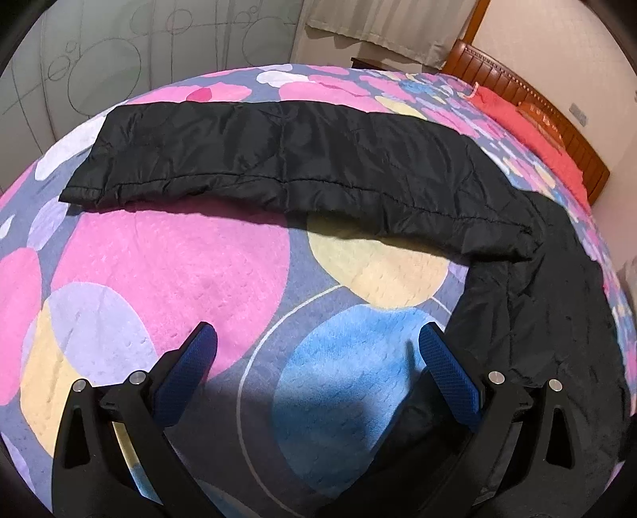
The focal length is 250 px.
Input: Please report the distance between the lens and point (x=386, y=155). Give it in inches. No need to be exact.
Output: about 8 inches
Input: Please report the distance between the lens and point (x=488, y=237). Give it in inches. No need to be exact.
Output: about 6 inches
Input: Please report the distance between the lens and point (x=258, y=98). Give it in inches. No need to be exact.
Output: about 10 inches
